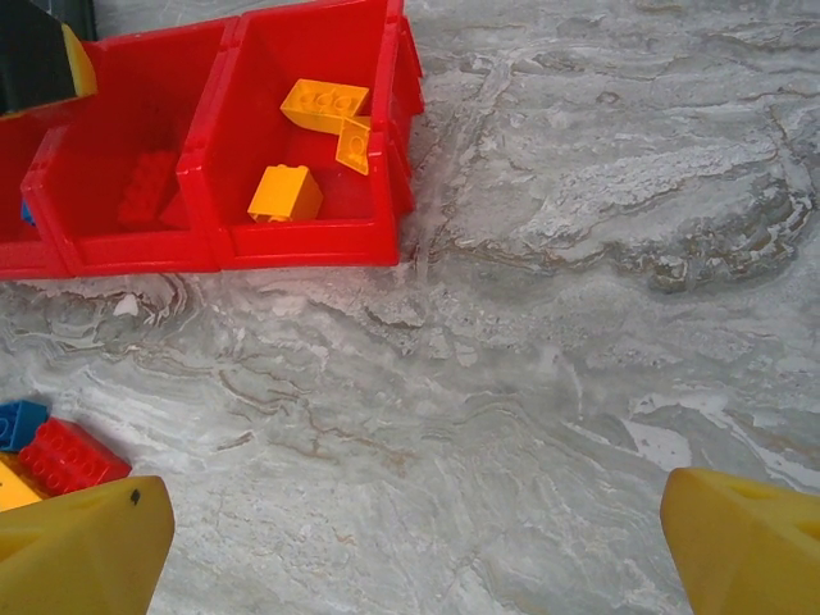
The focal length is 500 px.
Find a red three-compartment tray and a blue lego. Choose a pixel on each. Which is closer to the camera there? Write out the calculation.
Red three-compartment tray: at (169, 150), depth ≈ 40.3 cm
Blue lego: at (21, 417), depth ≈ 32.2 cm
Depths: 32.2 < 40.3
Answer: blue lego
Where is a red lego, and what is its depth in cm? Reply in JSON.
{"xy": [64, 458], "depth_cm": 30.2}
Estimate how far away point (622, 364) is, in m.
0.27
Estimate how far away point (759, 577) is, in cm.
6.9
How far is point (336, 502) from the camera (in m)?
0.27
